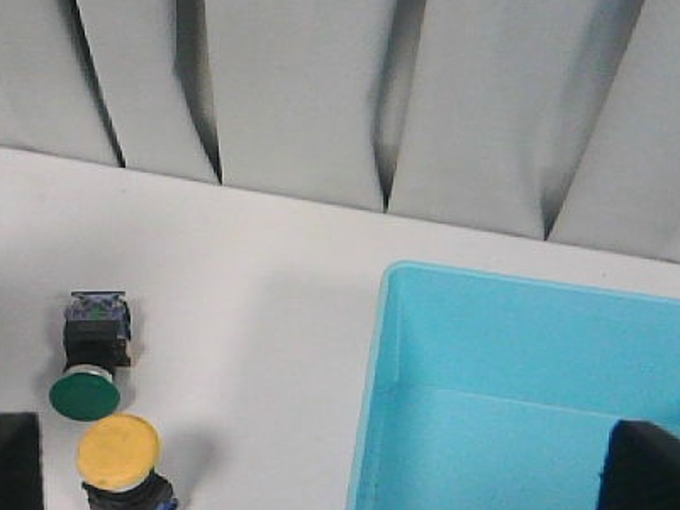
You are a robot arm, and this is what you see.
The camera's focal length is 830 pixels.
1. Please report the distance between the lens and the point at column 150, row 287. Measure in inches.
22.1 in
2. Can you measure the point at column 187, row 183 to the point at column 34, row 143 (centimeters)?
12.5 cm
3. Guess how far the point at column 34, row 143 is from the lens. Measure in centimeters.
64.4 cm
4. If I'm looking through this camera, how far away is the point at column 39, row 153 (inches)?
25.5 in
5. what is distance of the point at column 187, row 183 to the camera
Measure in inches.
24.9 in
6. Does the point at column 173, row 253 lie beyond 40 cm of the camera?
Yes
